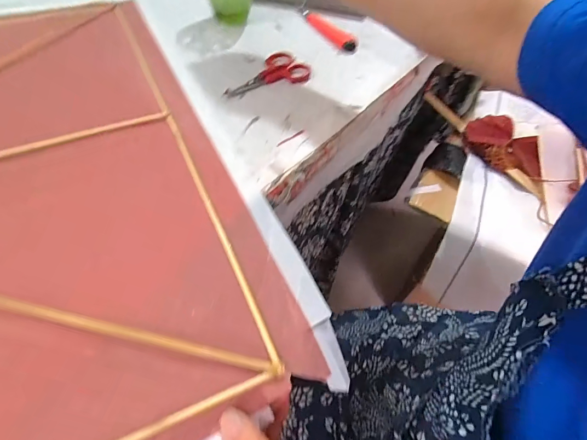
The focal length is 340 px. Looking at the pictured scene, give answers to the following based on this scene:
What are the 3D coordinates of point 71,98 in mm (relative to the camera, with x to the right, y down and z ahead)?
(-336, -184, 521)

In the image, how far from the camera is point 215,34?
0.51 m

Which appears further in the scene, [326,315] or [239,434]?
[326,315]

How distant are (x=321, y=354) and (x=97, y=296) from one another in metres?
0.18

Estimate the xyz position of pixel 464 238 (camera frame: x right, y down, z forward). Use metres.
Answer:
(0.289, 0.032, 0.583)

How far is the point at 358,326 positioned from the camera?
0.52 metres

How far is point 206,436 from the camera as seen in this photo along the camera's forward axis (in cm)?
22.3

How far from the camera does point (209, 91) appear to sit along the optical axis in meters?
0.43

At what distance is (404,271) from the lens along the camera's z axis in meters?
1.35

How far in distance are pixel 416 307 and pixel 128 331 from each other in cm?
41.7

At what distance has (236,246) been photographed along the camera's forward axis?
0.29 metres

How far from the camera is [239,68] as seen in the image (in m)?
0.47

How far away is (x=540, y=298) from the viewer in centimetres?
25.1

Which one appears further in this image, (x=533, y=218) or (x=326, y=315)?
(x=533, y=218)

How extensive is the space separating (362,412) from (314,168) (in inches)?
12.12

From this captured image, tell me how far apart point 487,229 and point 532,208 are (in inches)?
4.29

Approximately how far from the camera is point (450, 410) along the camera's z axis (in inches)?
11.70

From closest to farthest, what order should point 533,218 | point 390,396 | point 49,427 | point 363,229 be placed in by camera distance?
point 49,427, point 390,396, point 533,218, point 363,229

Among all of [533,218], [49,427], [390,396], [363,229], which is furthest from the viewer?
[363,229]

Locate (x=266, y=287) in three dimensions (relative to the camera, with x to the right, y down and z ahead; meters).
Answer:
(-0.022, 0.054, 0.277)

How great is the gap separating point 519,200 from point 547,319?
485mm

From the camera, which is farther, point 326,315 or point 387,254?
point 387,254

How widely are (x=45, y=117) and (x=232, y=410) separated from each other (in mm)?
520
